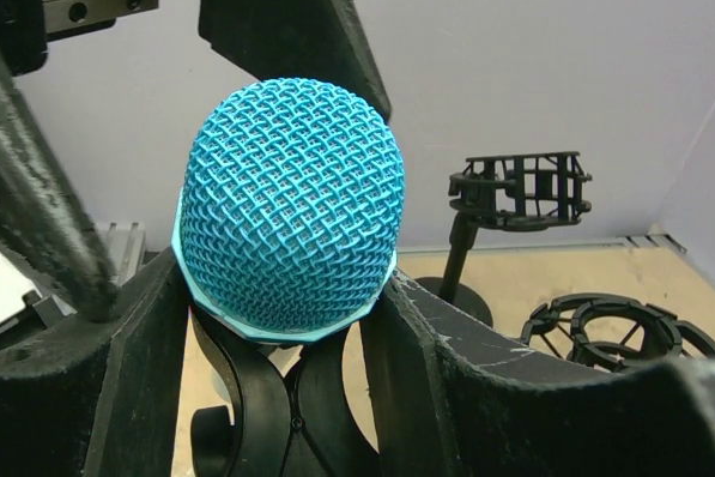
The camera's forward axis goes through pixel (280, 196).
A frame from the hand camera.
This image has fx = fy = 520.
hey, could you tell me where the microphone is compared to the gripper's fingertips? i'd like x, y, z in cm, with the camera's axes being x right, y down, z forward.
(0.4, -2.4, -5.6)
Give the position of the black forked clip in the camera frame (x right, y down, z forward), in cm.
(0.3, 5.2, 11.4)
